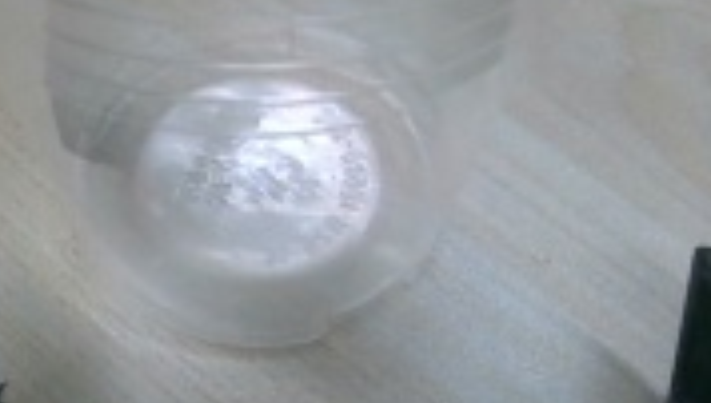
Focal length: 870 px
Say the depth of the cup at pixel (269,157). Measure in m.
0.115
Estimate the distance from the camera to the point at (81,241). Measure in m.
0.110
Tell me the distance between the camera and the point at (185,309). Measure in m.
0.107
